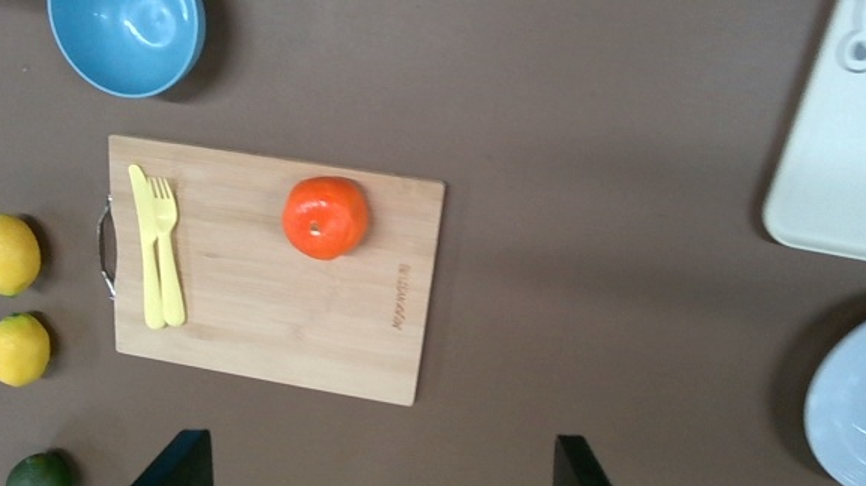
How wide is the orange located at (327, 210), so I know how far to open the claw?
2.9 inches.
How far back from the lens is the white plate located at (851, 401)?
21.7 inches.
